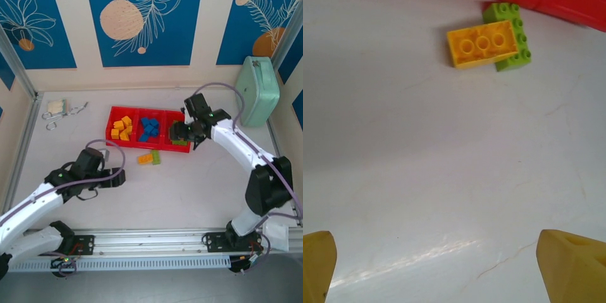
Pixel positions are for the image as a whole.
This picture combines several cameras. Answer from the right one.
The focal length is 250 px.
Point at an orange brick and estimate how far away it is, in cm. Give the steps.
Pixel: (482, 44)
Opposite edges: (479, 25), (486, 64)
Size in the image = sqrt((486 - 479)**2 + (64 - 25)**2) = 40 px
Real size ~ 3.5 cm
Distance = focal length * real size / size in the image = 250 * 3.5 / 40 = 21.9 cm
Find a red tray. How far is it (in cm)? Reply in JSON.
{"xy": [571, 9], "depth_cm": 26.2}
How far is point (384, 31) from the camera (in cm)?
21.5
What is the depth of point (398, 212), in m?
0.211
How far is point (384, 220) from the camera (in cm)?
20.6
